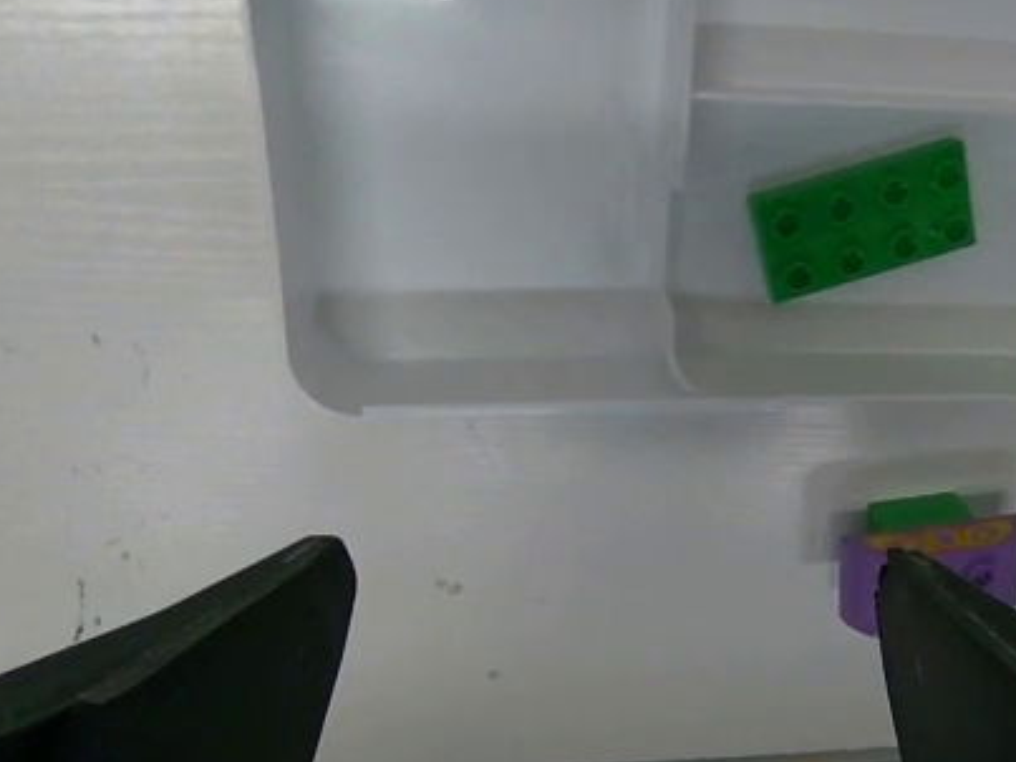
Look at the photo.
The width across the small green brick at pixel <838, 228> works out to 3.3 cm.
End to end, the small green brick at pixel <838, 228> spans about 6.4 cm.
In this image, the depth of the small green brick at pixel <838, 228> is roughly 28.7 cm.
